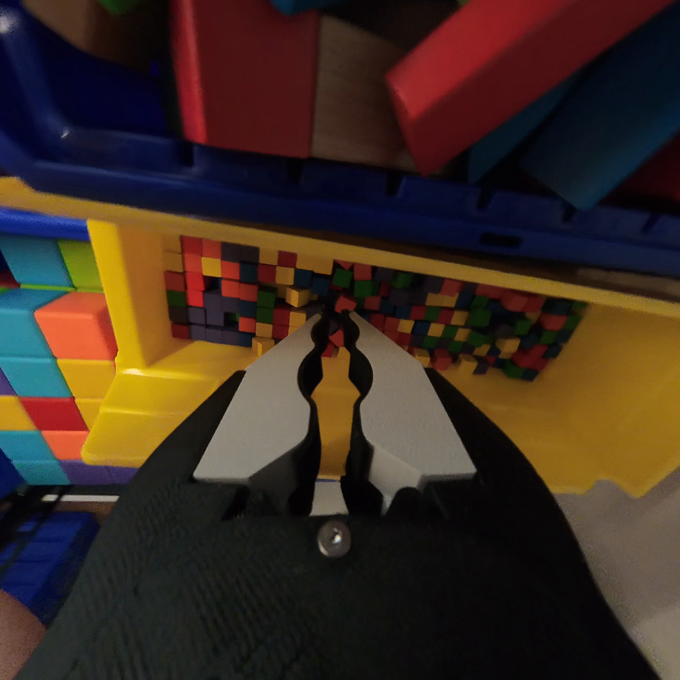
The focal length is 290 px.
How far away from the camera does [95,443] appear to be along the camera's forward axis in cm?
12.2

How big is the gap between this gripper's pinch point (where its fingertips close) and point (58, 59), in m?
0.123

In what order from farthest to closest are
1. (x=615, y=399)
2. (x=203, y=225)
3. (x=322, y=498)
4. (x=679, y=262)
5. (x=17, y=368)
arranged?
(x=322, y=498) → (x=17, y=368) → (x=615, y=399) → (x=679, y=262) → (x=203, y=225)

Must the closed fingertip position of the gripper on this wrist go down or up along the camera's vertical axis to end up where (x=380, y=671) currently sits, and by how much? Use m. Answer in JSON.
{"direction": "down", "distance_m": 0.056}

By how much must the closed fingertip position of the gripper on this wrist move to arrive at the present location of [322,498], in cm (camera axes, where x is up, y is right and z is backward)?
(-23.8, -2.4, -25.0)

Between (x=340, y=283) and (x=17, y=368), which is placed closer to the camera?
(x=340, y=283)

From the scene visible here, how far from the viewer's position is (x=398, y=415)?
0.260ft

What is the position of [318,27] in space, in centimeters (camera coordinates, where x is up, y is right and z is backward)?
(7.4, -0.5, -6.8)

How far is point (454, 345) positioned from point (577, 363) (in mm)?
78

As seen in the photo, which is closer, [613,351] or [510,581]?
[510,581]

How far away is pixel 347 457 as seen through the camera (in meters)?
0.139

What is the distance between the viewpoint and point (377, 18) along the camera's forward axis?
0.252 ft

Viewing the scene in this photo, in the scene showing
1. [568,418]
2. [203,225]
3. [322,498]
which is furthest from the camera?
[322,498]

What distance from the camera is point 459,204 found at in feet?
0.311

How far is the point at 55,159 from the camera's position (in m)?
0.080

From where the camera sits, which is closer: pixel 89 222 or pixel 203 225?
pixel 203 225

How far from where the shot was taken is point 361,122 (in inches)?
3.29

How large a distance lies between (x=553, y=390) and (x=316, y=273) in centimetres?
18.6

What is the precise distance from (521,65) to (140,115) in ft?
0.402

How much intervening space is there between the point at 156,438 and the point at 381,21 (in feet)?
0.556

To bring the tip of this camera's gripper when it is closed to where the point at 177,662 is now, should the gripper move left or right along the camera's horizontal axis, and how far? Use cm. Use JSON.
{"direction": "left", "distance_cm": 2.0}

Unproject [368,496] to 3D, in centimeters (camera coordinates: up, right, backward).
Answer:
(-7.0, 1.3, -12.8)

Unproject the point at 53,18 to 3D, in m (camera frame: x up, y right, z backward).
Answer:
(0.078, -0.069, -0.069)

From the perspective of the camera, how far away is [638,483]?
15.2 centimetres

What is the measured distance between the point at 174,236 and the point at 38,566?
1.798ft

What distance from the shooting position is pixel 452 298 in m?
0.186

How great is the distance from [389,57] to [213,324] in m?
0.154
